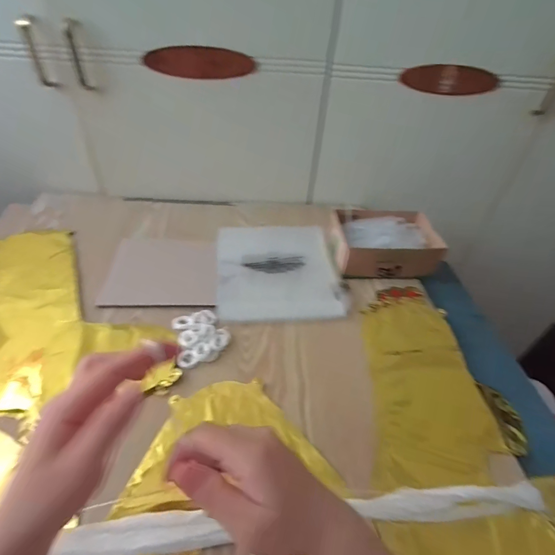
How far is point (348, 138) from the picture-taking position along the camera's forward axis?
2.389 feet

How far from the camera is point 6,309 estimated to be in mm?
506

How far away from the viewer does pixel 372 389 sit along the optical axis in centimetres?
47.4

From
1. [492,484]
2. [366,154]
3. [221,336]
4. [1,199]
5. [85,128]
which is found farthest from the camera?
[1,199]

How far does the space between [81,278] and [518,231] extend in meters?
1.556

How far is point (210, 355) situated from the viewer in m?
0.487

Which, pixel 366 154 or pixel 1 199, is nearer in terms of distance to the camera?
pixel 366 154

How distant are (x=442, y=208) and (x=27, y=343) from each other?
2.890 feet

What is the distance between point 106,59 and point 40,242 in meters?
0.341

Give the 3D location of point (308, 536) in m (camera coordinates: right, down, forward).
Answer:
(0.018, 0.152, 0.203)

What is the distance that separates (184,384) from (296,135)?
21.14 inches

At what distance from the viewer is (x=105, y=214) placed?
715mm

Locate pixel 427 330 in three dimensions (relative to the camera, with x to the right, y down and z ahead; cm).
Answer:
(23.9, 8.5, 55.3)

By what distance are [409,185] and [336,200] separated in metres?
0.171

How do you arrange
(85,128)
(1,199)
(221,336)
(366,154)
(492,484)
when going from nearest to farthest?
(492,484) < (221,336) < (85,128) < (366,154) < (1,199)

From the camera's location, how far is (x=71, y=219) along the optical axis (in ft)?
2.272

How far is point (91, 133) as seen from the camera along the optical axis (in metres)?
0.681

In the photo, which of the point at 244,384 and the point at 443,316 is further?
the point at 443,316

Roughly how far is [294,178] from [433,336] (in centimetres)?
44.0

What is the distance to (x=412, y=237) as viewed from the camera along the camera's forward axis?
63.1cm

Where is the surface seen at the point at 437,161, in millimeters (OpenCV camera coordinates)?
(363, -264, 785)

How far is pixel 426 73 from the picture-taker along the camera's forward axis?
650 mm

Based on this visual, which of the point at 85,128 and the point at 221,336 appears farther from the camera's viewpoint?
the point at 85,128
